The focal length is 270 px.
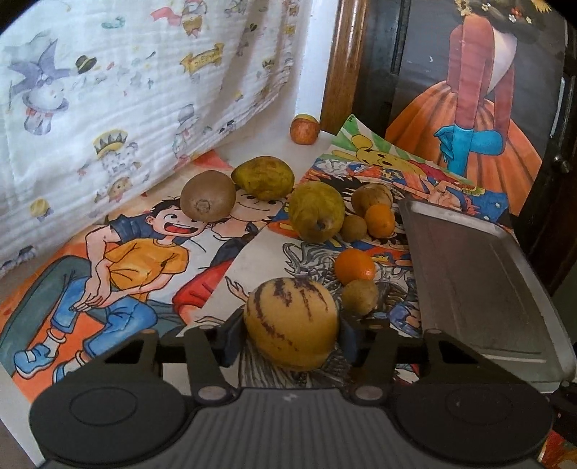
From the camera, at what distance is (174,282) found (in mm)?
187

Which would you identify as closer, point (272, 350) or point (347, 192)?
point (272, 350)

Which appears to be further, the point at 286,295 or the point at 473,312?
the point at 473,312

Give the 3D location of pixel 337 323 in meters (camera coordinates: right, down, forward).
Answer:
(0.023, 0.036, 0.127)

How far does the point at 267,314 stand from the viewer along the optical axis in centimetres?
12.4

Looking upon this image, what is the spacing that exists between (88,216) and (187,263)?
0.101 metres

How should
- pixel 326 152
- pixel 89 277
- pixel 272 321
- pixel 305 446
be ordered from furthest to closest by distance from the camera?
pixel 326 152, pixel 89 277, pixel 272 321, pixel 305 446

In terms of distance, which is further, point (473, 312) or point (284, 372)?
point (473, 312)

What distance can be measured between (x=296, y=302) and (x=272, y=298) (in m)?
0.012

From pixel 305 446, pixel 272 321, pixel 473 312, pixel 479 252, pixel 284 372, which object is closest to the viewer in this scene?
pixel 305 446

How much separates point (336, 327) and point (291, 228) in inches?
5.94

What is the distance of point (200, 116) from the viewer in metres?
0.269

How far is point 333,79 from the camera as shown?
548 millimetres

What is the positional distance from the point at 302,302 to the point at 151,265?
0.451ft

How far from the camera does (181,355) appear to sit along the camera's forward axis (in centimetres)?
8.9

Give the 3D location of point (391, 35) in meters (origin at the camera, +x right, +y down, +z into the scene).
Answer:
(0.312, -0.662, 0.580)

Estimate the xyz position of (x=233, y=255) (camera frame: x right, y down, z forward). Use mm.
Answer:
(-48, 5, 225)

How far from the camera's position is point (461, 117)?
0.643 m

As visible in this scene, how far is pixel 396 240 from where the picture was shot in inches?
11.28

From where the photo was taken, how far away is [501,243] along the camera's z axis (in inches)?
12.29

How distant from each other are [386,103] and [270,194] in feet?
2.199

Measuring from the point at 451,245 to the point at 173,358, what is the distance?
32.2cm

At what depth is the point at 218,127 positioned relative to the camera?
32.6 cm
